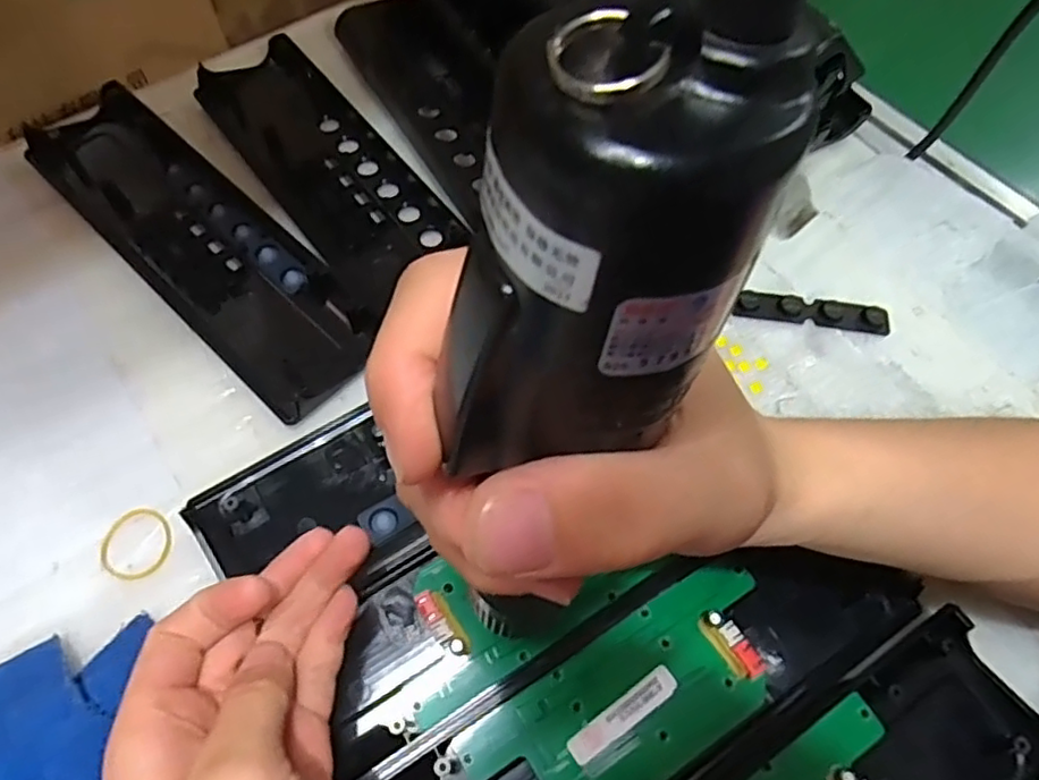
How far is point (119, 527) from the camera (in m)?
0.299
